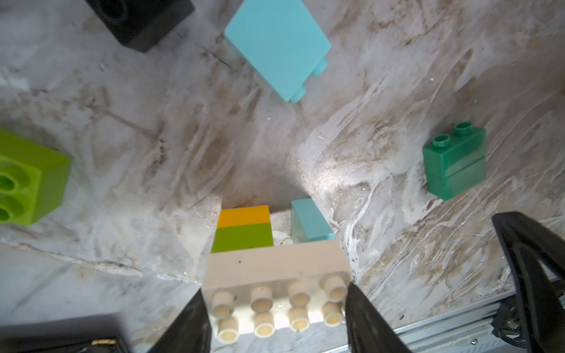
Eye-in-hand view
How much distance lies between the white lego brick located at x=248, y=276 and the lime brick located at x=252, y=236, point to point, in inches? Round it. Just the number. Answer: 1
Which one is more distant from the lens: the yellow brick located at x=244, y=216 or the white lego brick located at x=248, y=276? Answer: yellow brick
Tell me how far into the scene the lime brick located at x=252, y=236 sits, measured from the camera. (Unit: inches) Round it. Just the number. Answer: 4
